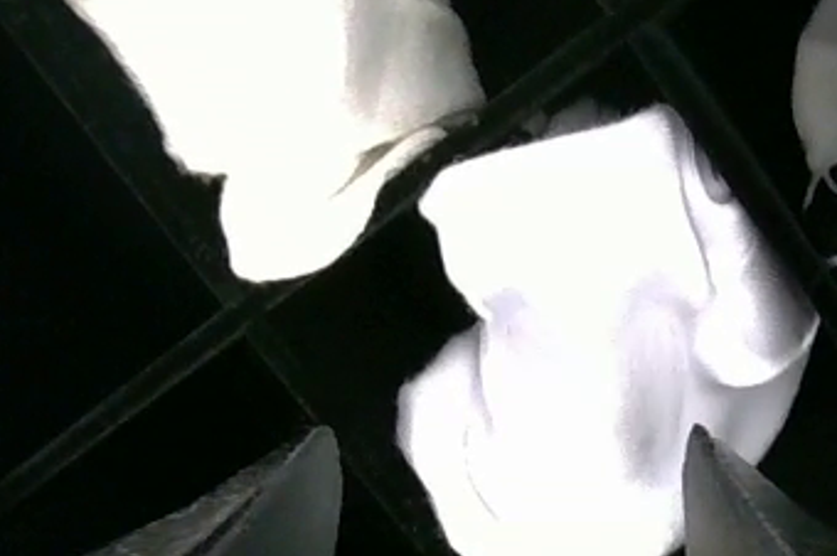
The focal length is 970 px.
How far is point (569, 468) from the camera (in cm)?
16.0
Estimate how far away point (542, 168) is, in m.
0.137
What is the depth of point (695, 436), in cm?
14.7
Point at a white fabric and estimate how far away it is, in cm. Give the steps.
Location: (638, 313)
Edges: (412, 465), (749, 225)
Apparent size = sqrt((749 - 412)^2 + (465 - 225)^2) = 414 px
Actual size ≈ 6.9 cm
Depth = focal length * actual size / apparent size = 970 * 6.9 / 414 = 16.2 cm
